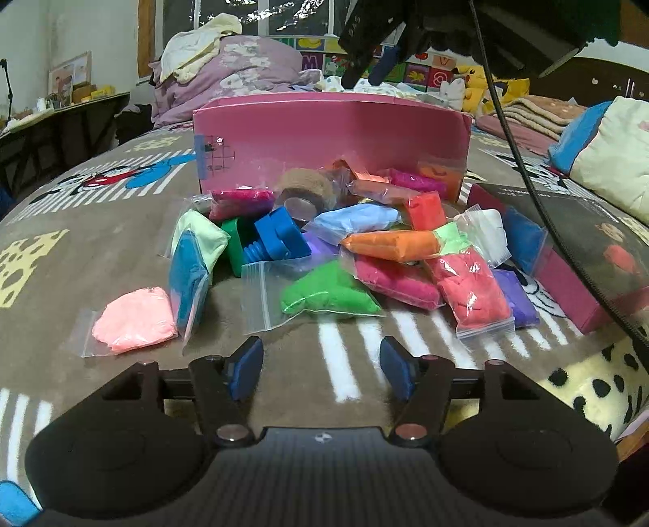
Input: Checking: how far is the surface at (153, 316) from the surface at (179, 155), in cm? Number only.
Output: 47.2
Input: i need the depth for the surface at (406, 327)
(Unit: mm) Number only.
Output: 170
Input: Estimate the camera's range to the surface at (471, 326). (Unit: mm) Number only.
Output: 156
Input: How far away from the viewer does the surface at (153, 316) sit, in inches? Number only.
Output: 6.0
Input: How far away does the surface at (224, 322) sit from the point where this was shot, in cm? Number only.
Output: 16.8
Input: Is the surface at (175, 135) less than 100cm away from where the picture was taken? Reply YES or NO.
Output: YES
